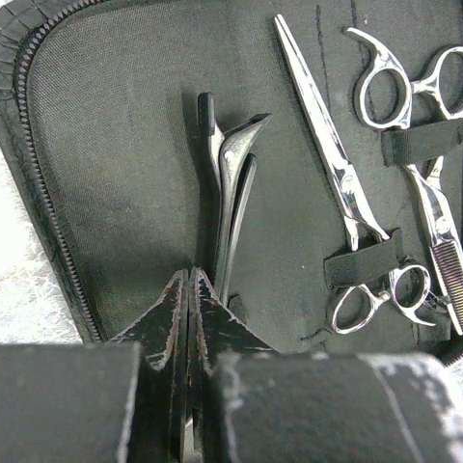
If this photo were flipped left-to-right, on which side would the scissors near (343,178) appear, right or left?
left
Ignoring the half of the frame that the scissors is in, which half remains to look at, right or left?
left
